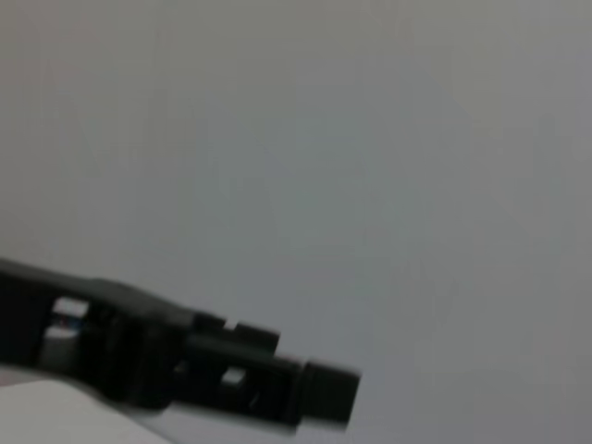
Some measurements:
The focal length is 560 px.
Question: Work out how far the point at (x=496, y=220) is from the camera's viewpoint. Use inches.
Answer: 15.9 inches

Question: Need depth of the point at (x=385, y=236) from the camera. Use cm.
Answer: 44.5 centimeters

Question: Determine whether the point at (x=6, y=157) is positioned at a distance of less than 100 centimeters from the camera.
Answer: yes

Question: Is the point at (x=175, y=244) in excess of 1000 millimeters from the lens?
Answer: no

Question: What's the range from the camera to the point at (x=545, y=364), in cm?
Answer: 38.2 centimeters

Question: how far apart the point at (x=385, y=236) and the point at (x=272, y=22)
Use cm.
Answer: 22.8 centimeters

